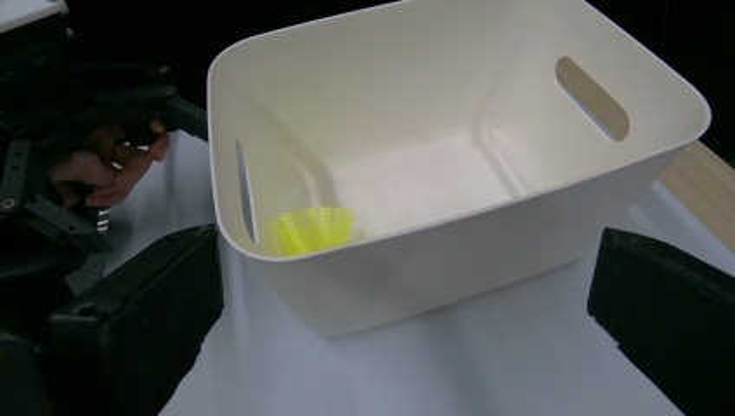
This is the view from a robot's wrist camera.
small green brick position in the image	Not in this picture
